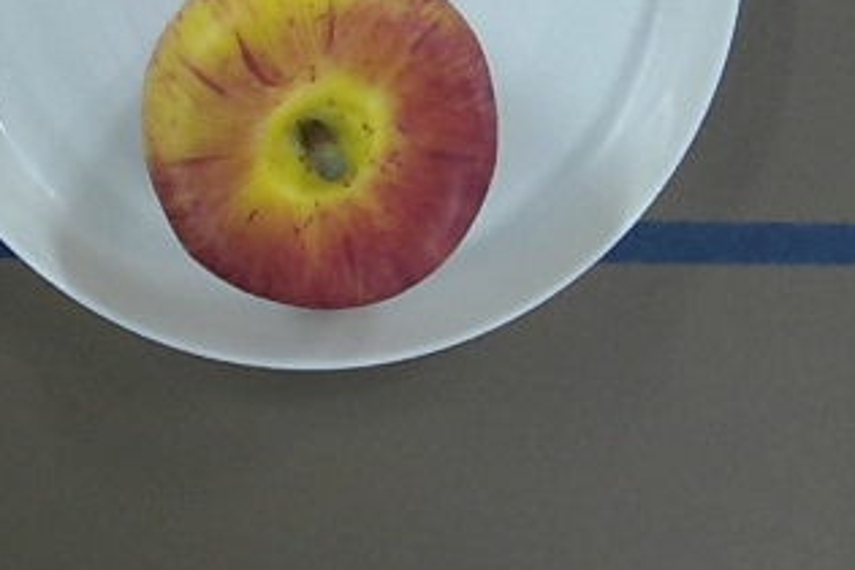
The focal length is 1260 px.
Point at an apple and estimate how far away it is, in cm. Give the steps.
Location: (321, 109)
Opposite edges: (142, 128), (495, 128)
Apparent span = 495 - 142 = 353 px
Actual span ≈ 6.6 cm
Depth = focal length * actual span / apparent span = 1260 * 6.6 / 353 = 23.6 cm
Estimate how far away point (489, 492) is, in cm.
29.6
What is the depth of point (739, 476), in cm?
29.9
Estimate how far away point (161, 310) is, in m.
0.275
